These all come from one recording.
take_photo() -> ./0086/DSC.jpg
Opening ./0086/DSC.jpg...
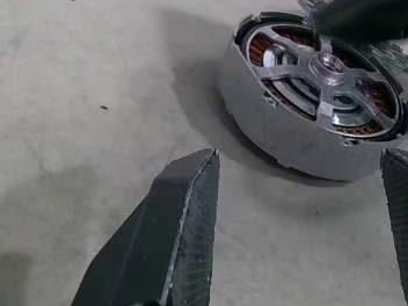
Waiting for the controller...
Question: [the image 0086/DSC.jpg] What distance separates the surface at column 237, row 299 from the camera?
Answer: 14.3 cm

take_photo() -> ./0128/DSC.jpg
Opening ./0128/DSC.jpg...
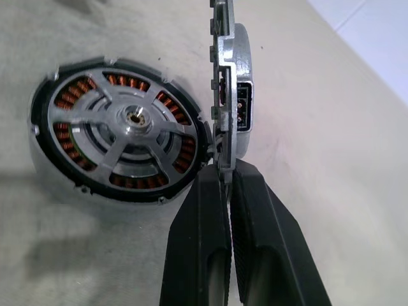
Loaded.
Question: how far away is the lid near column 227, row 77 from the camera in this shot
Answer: 8.7 cm

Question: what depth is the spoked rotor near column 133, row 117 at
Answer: 14.5 cm

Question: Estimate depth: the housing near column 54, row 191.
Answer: 12.0 cm

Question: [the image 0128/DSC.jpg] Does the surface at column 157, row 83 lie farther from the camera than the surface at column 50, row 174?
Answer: yes

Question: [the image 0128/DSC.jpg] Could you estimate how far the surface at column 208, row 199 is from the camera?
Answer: 7.1 cm

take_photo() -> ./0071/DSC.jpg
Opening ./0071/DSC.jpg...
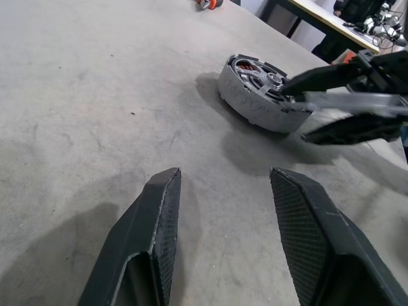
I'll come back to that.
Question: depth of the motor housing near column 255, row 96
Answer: 20.1 cm

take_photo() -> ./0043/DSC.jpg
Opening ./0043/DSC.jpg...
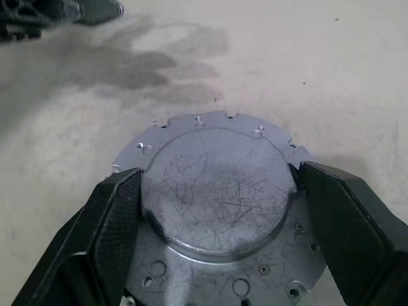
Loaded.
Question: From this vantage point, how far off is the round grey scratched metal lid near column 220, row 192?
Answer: 9.3 cm

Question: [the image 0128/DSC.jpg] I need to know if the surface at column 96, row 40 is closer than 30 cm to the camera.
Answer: yes

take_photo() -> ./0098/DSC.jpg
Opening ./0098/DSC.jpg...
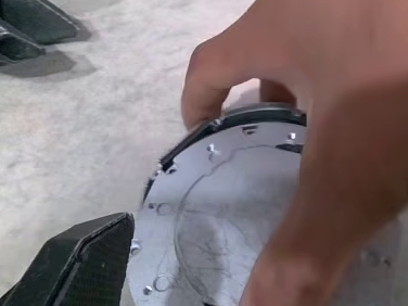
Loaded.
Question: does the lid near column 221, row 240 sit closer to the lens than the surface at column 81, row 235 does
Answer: no

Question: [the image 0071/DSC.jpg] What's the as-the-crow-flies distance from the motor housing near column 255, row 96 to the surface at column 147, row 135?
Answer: 9.5 cm

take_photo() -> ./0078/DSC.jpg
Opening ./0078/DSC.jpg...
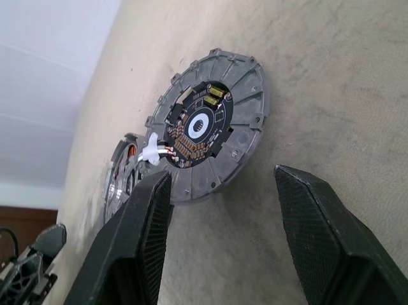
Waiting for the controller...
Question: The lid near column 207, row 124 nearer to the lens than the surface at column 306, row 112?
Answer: no

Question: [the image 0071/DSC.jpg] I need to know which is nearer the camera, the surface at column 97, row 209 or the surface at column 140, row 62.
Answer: the surface at column 97, row 209

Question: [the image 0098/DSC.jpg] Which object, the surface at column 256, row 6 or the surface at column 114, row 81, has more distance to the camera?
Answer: the surface at column 114, row 81

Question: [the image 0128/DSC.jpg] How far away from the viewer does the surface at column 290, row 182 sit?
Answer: 20.2 cm

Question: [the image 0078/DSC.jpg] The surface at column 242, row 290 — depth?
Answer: 10.0 cm

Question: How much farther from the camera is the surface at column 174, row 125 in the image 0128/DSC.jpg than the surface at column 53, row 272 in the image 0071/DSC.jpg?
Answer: 6.9 cm

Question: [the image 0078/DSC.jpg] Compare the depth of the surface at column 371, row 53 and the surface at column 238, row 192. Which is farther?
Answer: the surface at column 238, row 192

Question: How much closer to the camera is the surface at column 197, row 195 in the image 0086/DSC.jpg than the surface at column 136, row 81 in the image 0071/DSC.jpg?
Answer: 10.9 cm

